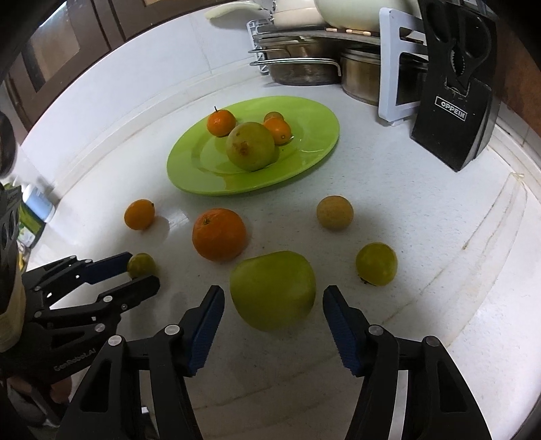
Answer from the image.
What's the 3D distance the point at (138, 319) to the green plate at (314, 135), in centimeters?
~25.9 centimeters
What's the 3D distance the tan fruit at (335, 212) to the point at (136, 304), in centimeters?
~16.0 centimeters
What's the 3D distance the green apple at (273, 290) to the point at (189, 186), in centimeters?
~15.1 centimeters
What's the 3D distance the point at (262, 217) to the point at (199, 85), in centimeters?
~45.5 centimeters
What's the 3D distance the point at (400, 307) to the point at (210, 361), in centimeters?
~13.8 centimeters
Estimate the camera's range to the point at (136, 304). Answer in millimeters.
Close to 121 millimeters.
